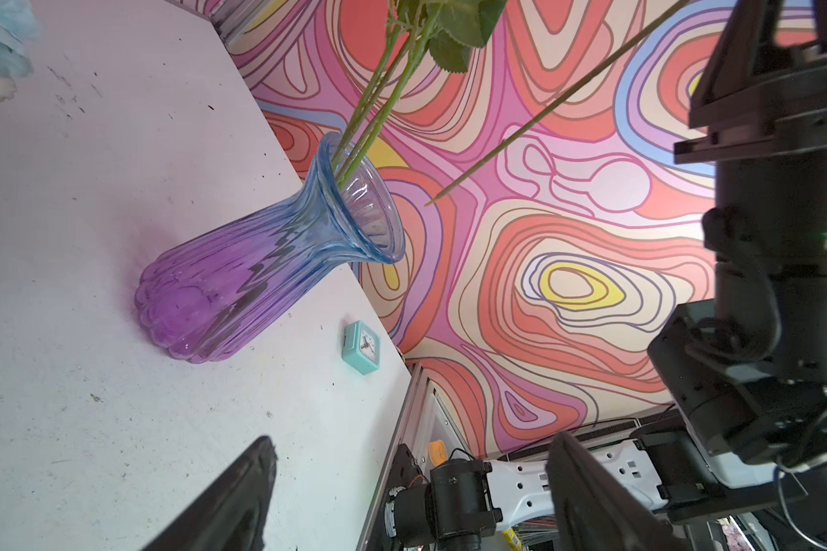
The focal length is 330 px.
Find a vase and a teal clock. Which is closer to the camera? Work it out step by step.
Vase: at (223, 283), depth ≈ 25.2 cm
Teal clock: at (362, 342), depth ≈ 51.6 cm
Comparison: 25.2 < 51.6
Answer: vase
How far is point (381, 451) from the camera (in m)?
0.490
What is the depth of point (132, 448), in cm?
24.1
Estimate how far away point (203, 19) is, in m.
0.566
